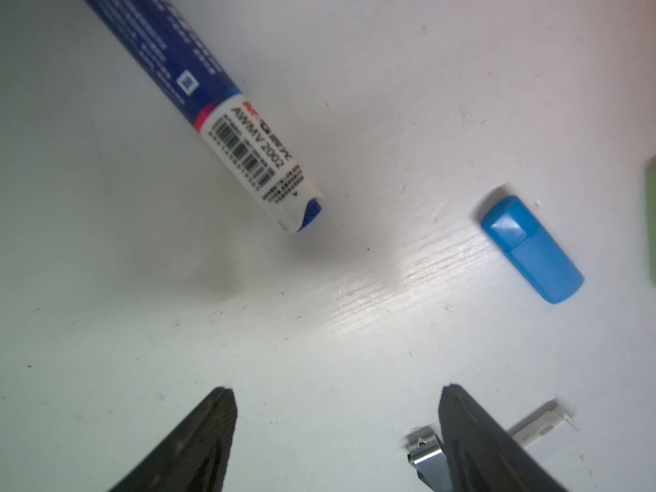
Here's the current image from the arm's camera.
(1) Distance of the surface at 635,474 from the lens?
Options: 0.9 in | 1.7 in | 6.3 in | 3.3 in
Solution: 6.3 in
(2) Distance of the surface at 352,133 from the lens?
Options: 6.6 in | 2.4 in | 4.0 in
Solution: 4.0 in
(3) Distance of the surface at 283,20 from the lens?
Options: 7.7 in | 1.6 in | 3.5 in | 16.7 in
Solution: 3.5 in
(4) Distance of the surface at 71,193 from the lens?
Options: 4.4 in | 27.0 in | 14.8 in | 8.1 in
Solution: 4.4 in
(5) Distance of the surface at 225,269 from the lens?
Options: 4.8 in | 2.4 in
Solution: 4.8 in
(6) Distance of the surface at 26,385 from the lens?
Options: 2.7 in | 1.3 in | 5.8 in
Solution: 5.8 in
